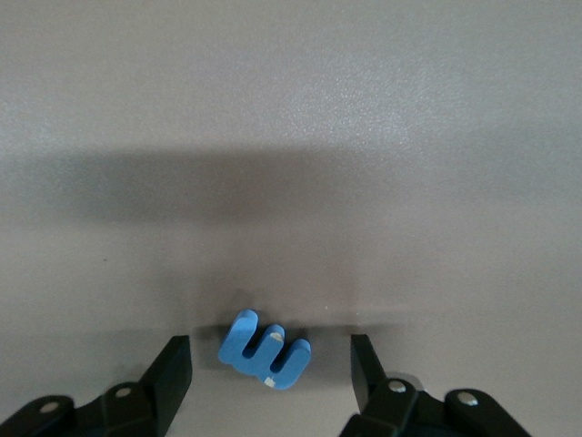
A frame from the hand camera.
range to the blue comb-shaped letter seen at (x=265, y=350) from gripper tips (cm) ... 1.7
